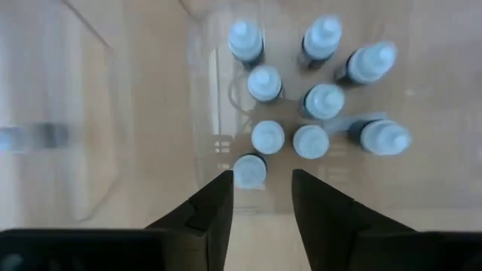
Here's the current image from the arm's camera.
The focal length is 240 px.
Q1. hmm, the small bottle at (320, 42)... left of my hand or right? Answer in JSON.
A1. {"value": "right"}

